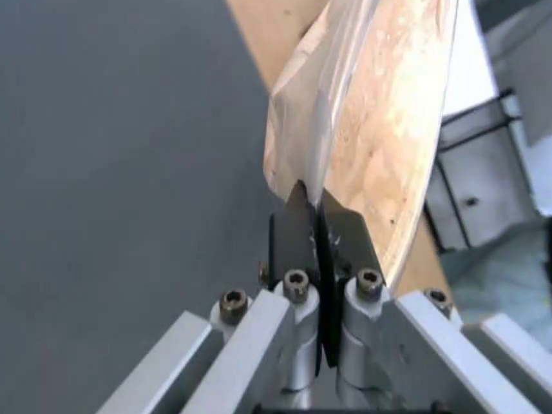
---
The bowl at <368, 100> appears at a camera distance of 19 cm.
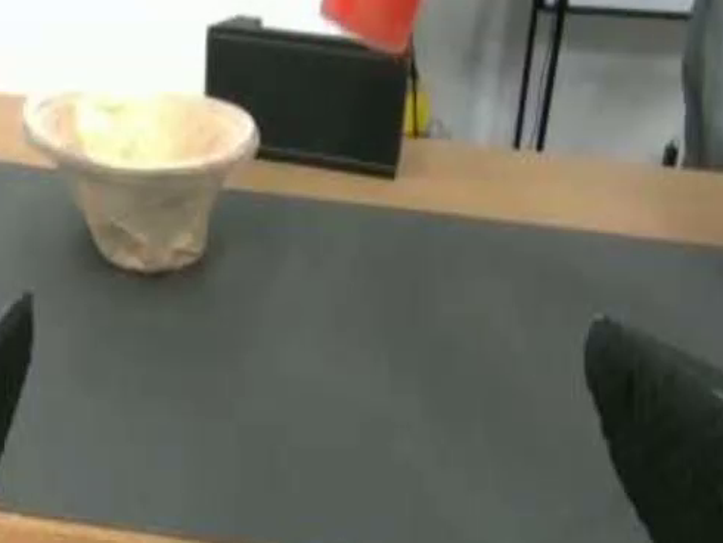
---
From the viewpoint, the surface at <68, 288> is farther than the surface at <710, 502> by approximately 32 cm.
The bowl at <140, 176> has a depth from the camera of 39 cm.
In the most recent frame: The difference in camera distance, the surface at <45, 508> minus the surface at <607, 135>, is -292 cm.
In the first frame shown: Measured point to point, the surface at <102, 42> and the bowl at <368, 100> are 18 cm apart.
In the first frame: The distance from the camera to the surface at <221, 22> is 30 cm.
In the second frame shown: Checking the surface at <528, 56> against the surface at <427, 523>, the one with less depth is the surface at <427, 523>.
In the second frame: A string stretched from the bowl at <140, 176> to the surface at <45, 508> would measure 16 cm.
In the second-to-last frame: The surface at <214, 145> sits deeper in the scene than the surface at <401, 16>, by 8 cm.
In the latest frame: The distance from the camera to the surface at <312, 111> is 71 cm.
